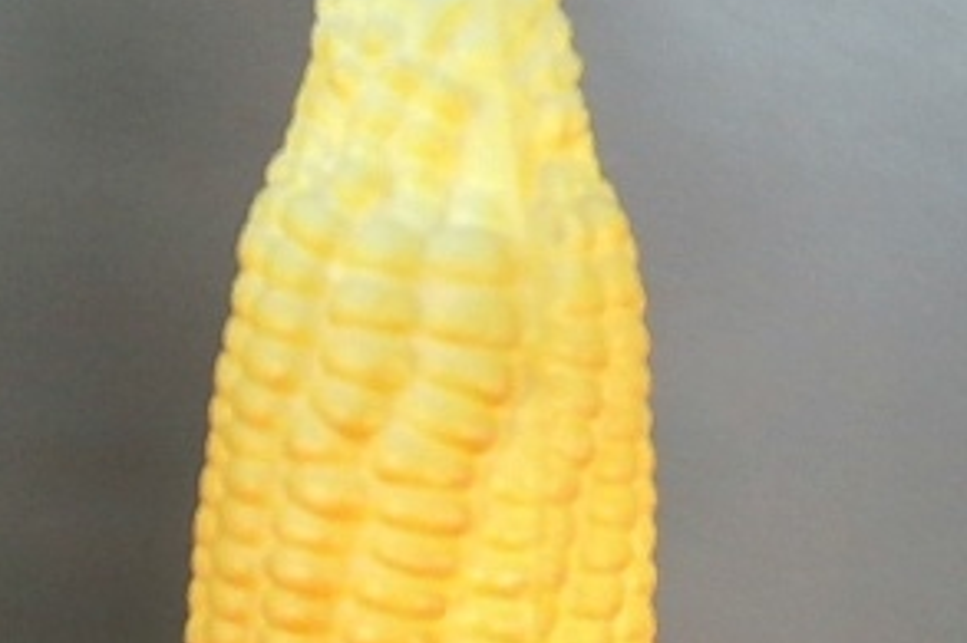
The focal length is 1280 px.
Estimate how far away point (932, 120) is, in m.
0.293
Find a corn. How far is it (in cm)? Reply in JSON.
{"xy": [420, 568], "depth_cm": 11.5}
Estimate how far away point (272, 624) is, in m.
0.119
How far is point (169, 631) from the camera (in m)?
0.345
